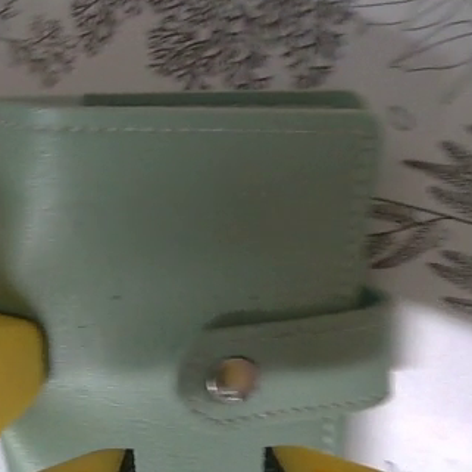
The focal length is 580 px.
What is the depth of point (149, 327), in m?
0.109
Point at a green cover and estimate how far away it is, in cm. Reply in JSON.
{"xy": [178, 233], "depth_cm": 10.3}
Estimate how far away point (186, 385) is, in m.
0.110
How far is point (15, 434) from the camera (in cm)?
11.7
